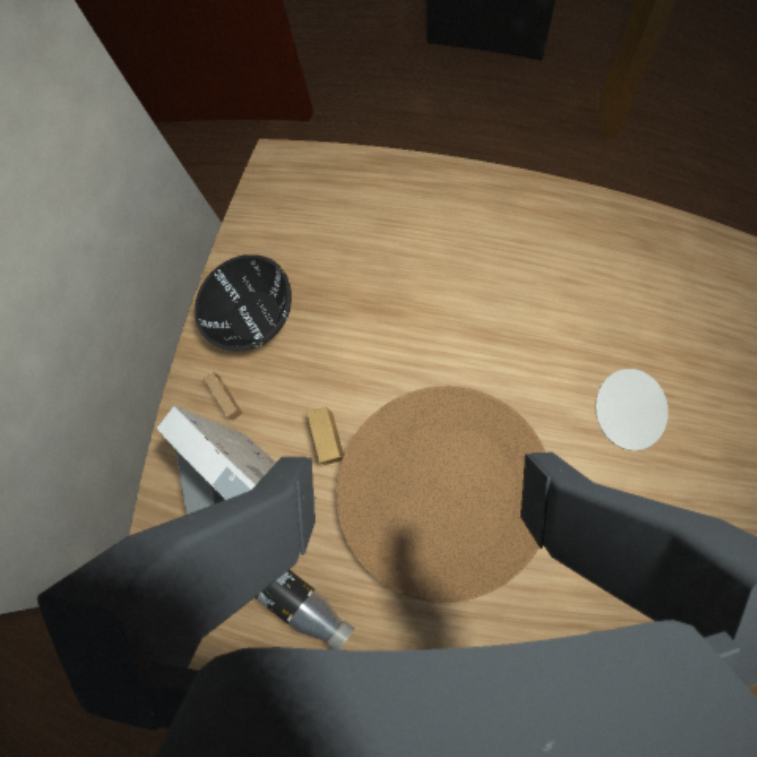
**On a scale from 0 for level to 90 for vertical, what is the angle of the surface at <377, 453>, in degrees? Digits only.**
25

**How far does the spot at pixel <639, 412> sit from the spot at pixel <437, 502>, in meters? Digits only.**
0.235

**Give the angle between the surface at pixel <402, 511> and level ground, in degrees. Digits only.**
0

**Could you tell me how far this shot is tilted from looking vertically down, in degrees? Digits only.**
15

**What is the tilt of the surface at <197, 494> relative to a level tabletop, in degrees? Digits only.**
0

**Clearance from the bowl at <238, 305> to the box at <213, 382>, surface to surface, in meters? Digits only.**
0.031

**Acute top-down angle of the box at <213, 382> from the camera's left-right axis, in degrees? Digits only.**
54

